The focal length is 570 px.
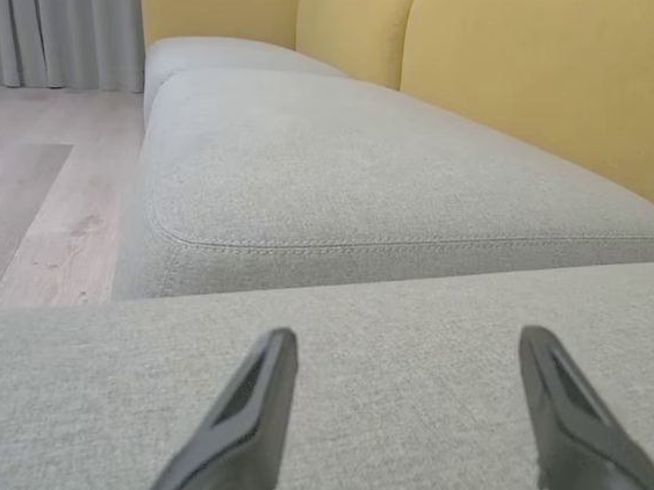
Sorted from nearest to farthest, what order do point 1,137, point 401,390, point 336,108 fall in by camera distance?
point 401,390 < point 336,108 < point 1,137

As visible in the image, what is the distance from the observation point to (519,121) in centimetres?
98.1

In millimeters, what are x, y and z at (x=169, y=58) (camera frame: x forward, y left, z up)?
(1801, 456, 544)

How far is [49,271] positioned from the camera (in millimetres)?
1146

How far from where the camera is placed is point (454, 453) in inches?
5.85

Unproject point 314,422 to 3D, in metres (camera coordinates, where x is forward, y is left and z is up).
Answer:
(0.163, 0.004, -0.052)

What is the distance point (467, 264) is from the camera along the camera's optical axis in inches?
18.66

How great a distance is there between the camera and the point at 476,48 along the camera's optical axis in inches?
45.01

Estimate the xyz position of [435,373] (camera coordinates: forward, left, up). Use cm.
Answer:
(19.0, -3.7, -4.4)

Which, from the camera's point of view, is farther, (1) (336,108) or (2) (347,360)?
(1) (336,108)

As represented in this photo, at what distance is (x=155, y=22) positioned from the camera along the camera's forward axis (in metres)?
2.578

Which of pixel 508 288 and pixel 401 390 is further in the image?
pixel 508 288

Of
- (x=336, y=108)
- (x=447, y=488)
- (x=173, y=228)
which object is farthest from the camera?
(x=336, y=108)

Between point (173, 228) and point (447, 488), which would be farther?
point (173, 228)

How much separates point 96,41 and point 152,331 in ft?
11.114

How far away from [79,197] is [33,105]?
55.26 inches

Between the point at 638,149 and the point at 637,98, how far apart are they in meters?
0.068

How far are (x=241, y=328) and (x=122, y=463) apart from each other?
0.080 meters

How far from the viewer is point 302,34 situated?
2460mm

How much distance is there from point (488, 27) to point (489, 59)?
0.223 feet

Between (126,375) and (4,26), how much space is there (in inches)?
136.10

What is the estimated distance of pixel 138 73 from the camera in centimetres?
332.4

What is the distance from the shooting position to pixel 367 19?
1706 millimetres
